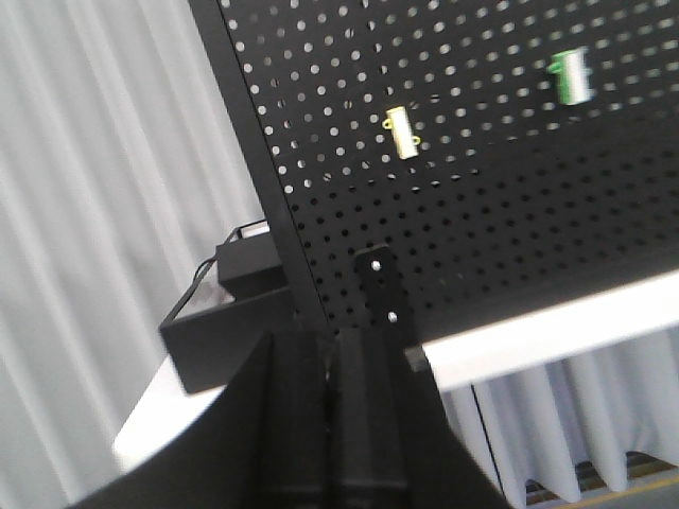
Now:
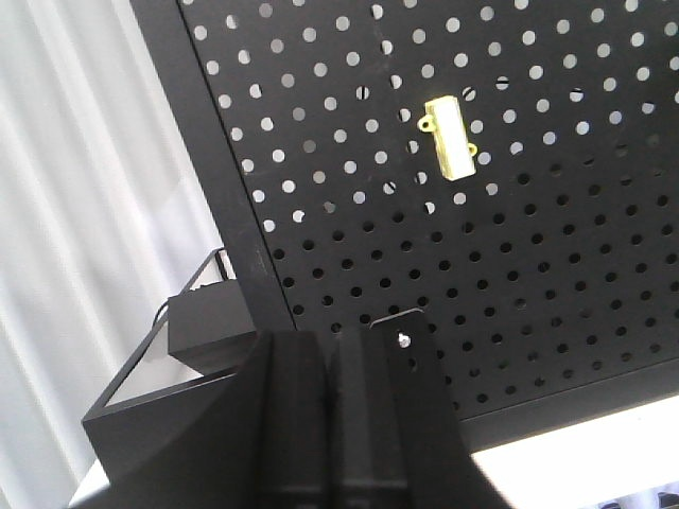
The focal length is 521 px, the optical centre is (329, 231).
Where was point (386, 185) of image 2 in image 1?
[363, 162]
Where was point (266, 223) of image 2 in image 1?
[287, 187]
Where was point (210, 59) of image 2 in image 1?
[253, 84]
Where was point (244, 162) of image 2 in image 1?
[273, 148]
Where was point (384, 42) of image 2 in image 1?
[361, 74]
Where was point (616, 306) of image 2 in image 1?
[515, 243]
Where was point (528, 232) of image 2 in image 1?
[455, 193]
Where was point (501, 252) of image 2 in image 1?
[438, 206]
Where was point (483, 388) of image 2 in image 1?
[429, 299]
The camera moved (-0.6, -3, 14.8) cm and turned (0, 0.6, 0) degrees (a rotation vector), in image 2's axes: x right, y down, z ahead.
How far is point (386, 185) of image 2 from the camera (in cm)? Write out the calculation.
Match in image 1: (363, 162)
Lens distortion: small
Corrected for the turn = (363, 162) rotated by (0, -0.6, 0) degrees = (358, 162)
Disparity in x = 358 - 386 = -28 px
Pixels from centre = 358 - 329 = 29 px
Depth = (focal length * move right - pixels from centre * move ahead) / disparity = (521 * (-0.6) - 29 * 14.8) / (-28) = (-312.6 - 429.2) / (-28) = -741.8 / (-28) = 26.5 cm
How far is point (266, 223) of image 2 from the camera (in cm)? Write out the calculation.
Match in image 1: (287, 187)
Lens distortion: small
Corrected for the turn = (287, 187) rotated by (0, -0.6, 0) degrees = (282, 187)
Disparity in y = 187 - 223 = -36 px
Pixels from centre = 187 - 231 = -44 px
Depth = (focal length * move down - pixels from centre * move ahead) / disparity = (521 * (-3) - (-44) * 14.8) / (-36) = (-1563 - (-651.2)) / (-36) = -911.8 / (-36) = 25.3 cm
